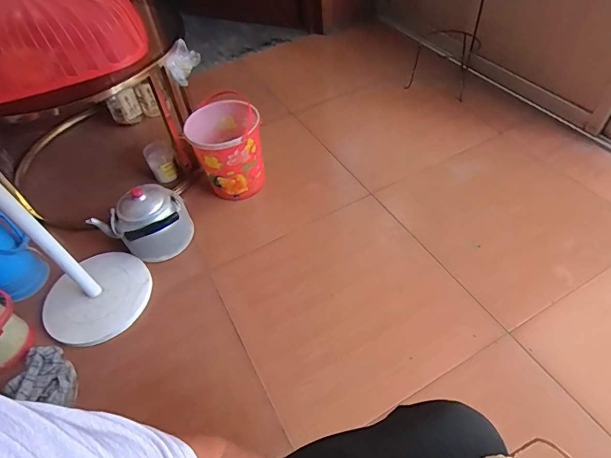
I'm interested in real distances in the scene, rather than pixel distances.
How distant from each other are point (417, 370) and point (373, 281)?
10.43 inches

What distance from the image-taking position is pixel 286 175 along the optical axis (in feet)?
4.404

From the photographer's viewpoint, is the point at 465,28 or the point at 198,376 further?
the point at 465,28

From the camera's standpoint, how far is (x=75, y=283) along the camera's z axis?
1.091m

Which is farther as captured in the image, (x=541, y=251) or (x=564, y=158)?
(x=564, y=158)

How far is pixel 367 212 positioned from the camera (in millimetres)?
1297

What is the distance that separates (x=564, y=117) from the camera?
1.468 metres

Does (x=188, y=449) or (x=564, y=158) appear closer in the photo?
(x=188, y=449)

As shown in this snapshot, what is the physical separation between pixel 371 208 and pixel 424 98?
718 mm

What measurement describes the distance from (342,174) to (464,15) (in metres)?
0.954

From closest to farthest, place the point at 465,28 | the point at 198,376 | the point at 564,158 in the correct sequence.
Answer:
the point at 198,376
the point at 564,158
the point at 465,28

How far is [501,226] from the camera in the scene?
4.077 feet

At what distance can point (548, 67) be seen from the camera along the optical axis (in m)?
1.488

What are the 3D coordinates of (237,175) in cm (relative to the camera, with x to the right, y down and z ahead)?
(-21.8, -16.9, 126.3)

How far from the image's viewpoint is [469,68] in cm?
165.6

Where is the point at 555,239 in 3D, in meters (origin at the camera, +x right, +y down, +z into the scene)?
(0.749, 0.032, 1.188)

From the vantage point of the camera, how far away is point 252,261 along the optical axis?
1185 millimetres

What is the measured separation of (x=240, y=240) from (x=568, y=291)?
91.6 cm

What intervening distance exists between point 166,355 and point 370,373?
0.524 meters

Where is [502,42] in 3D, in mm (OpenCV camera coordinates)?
(792, -750, 1593)

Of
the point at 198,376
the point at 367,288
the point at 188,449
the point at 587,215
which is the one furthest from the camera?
the point at 587,215

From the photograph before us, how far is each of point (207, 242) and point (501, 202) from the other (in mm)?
960

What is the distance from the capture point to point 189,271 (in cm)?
117.3
